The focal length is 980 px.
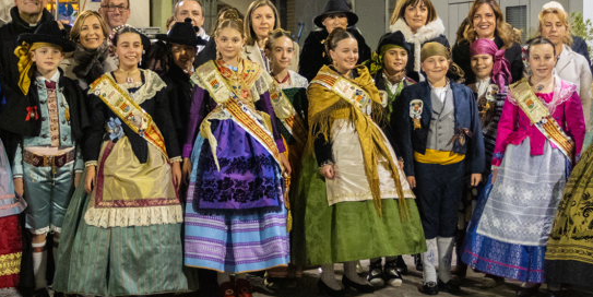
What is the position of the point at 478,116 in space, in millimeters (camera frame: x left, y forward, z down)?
(-1262, 6773, -225)

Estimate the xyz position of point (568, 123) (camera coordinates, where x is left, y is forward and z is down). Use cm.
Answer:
(-184, 664, -17)

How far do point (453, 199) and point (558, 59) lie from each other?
1.36 metres

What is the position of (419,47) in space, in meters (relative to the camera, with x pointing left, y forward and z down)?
(-0.96, 7.57, -0.79)

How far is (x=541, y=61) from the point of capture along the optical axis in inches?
253

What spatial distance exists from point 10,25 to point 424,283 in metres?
3.36

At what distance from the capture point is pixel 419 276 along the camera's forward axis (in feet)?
23.9

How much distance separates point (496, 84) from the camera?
712cm

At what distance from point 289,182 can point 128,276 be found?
1.28 meters

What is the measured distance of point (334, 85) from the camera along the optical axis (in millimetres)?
6542

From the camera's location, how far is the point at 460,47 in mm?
7481

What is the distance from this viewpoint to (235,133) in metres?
6.40

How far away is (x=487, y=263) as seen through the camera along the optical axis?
665cm

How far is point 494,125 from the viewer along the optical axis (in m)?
7.00

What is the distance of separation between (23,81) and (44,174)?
613 mm

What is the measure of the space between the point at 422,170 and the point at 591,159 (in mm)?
1129

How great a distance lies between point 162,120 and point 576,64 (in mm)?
3059

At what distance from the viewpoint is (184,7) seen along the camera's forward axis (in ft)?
24.0
